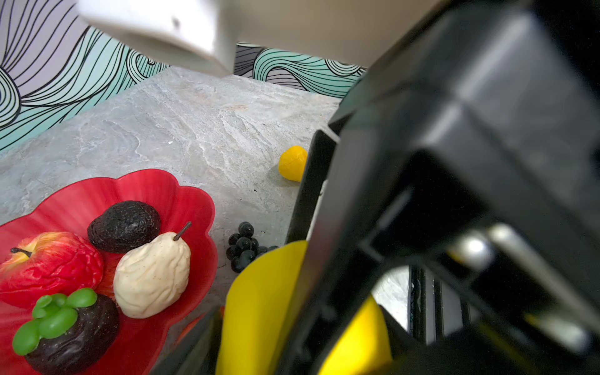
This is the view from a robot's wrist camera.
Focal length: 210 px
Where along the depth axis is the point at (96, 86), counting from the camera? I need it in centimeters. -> ~50.7 centimeters
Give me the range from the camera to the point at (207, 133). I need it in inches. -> ~17.2 inches
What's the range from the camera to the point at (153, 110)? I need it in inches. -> ~19.1 inches
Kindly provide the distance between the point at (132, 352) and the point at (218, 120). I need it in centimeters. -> ~40.1 centimeters
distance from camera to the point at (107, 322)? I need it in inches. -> ~7.6 inches
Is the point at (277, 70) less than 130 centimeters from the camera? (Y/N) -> Y
